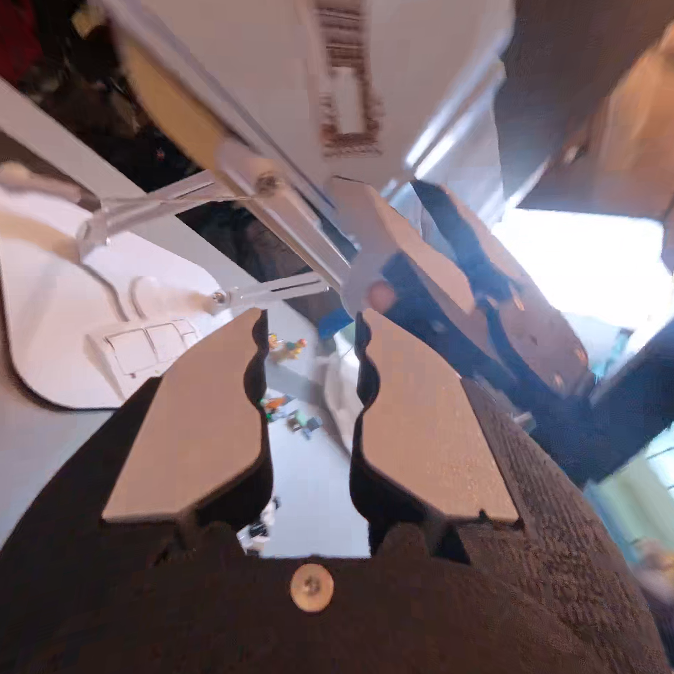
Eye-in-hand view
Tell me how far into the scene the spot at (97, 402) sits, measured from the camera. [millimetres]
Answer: Approximately 206 millimetres.
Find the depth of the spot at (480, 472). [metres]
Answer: Approximately 0.072 metres.
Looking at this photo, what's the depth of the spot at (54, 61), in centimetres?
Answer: Approximately 140.0 centimetres.
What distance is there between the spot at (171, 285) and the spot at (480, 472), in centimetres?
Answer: Approximately 31.9 centimetres.
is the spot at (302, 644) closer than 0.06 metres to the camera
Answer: Yes.
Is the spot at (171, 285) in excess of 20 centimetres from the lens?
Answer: Yes.
